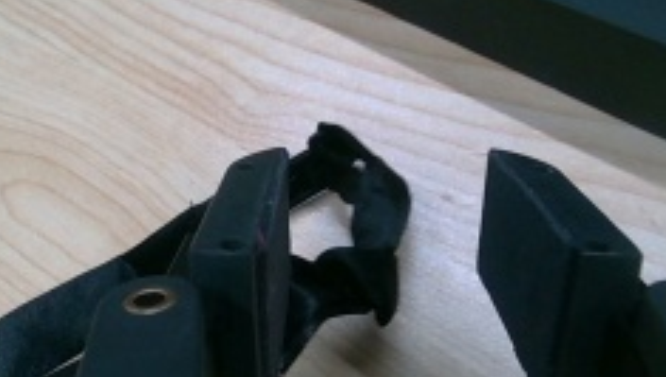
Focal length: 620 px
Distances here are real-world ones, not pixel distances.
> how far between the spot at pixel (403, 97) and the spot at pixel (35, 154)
The 3D distance between the spot at pixel (403, 97) and the spot at pixel (35, 154) comes to 4.2 inches.
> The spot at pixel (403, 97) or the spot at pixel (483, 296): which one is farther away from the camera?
Of the spot at pixel (403, 97) and the spot at pixel (483, 296), the camera is farther from the spot at pixel (403, 97).
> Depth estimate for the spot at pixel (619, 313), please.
In camera coordinates, the spot at pixel (619, 313) has a depth of 2.9 inches.
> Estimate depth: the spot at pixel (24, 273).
The camera is separated from the spot at pixel (24, 273) by 6.2 inches.
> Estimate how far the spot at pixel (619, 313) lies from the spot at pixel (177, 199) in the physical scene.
The segment joining the spot at pixel (177, 199) and the spot at pixel (619, 313) has a length of 4.6 inches.
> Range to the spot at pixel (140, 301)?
From the lens, the spot at pixel (140, 301) is about 2.8 inches away.
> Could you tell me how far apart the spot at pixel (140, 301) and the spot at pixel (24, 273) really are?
Measured in 3D, the distance from the spot at pixel (140, 301) to the spot at pixel (24, 273) is 4.0 inches.
